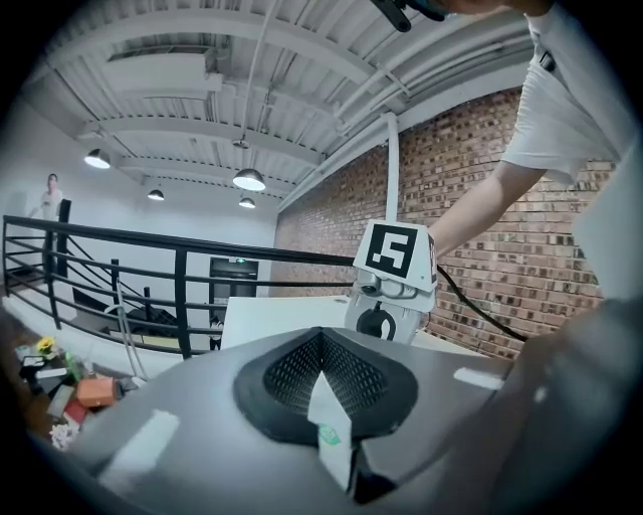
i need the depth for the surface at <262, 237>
around 5.70 metres
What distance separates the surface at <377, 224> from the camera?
around 0.19 metres
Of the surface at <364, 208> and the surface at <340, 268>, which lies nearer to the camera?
the surface at <364, 208>
